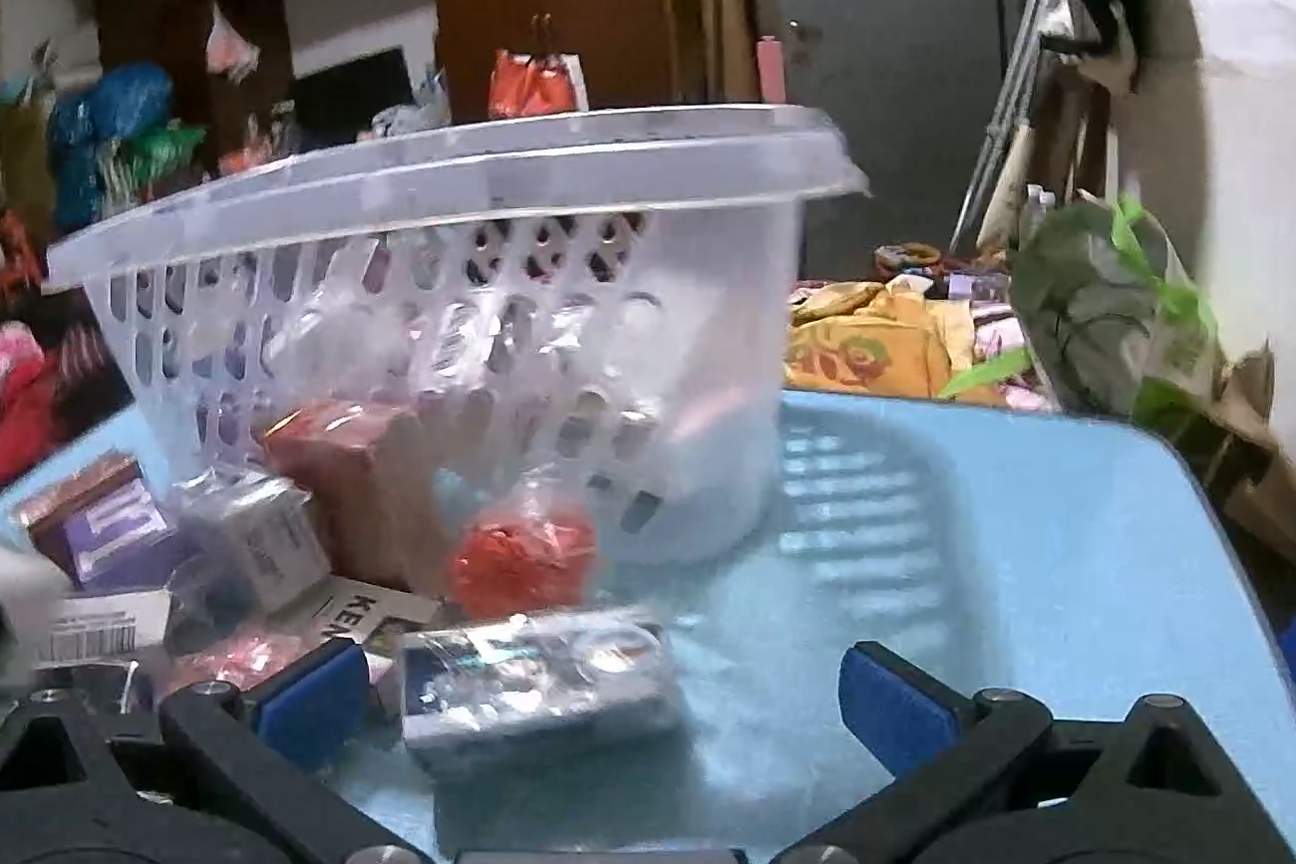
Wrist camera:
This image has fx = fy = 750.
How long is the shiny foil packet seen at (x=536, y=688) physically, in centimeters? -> 6.1 centimeters.
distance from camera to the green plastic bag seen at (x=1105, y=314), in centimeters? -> 74.3 centimeters.
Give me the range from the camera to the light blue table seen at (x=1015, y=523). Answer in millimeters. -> 233 millimeters.
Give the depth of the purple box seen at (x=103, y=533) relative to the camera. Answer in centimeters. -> 20.8 centimeters.
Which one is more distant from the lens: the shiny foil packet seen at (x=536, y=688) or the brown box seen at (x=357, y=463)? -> The brown box.
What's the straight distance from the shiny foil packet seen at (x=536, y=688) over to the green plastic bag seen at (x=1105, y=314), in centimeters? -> 88.3 centimeters.
